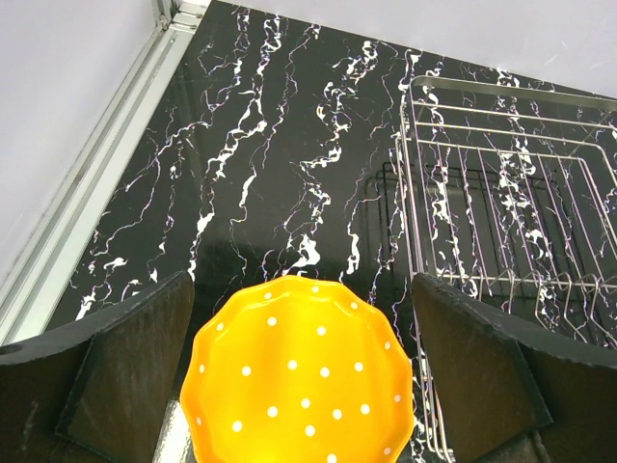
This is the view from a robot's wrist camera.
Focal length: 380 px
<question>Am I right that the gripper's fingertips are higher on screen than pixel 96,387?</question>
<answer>Yes.</answer>
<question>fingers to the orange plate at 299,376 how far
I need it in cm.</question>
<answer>21.1 centimeters.</answer>
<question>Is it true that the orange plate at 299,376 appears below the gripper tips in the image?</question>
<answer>Yes.</answer>
